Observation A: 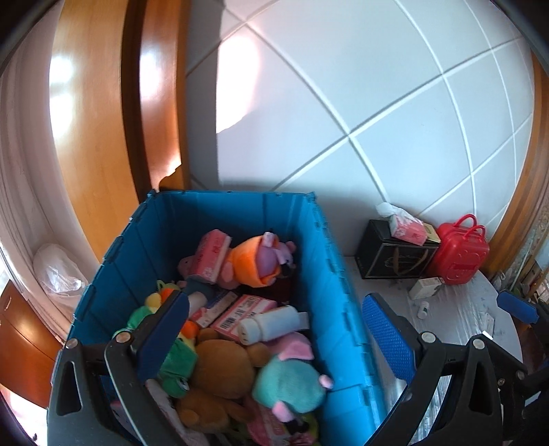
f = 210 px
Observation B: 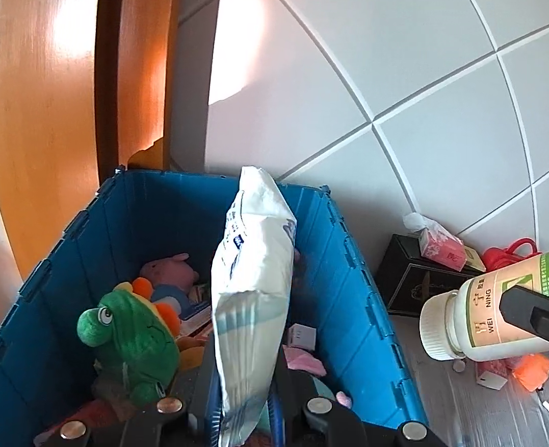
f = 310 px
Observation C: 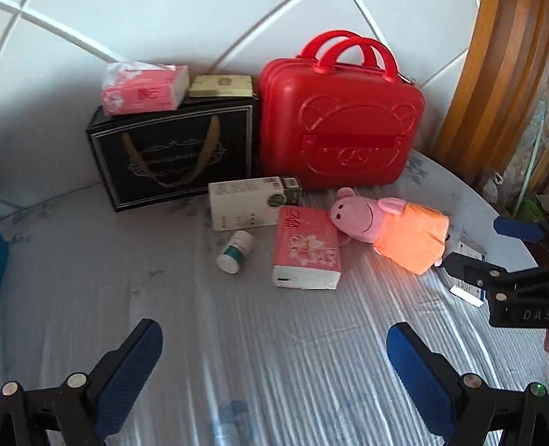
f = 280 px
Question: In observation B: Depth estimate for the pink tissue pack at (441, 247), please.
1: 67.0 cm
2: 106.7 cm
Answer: 1: 67.0 cm

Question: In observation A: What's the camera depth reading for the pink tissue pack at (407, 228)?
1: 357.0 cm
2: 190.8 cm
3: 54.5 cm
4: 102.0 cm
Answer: 3: 54.5 cm

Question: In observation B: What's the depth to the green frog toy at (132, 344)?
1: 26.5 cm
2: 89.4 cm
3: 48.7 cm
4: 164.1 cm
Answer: 1: 26.5 cm

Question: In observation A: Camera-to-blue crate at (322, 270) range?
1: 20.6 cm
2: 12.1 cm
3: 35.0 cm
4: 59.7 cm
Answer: 3: 35.0 cm

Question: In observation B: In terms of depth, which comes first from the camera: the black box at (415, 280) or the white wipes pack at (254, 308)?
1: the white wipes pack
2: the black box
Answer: 1: the white wipes pack

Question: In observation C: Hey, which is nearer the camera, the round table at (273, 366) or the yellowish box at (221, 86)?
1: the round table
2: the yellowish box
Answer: 1: the round table

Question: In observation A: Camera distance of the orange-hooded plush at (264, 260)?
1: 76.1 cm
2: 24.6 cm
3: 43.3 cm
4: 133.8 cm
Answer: 3: 43.3 cm

